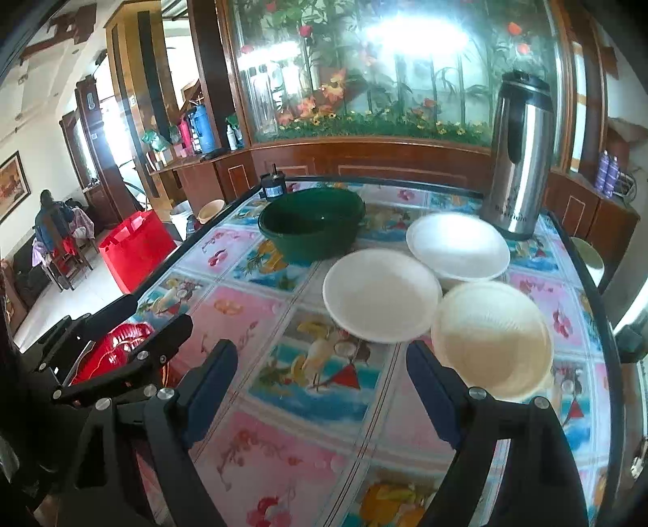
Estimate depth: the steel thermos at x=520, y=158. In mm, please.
263 mm
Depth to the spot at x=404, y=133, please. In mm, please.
1032 mm
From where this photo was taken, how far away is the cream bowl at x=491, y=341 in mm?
236 mm
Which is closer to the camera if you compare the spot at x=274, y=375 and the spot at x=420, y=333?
the spot at x=420, y=333
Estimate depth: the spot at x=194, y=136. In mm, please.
1446 mm
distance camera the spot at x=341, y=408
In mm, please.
217 mm
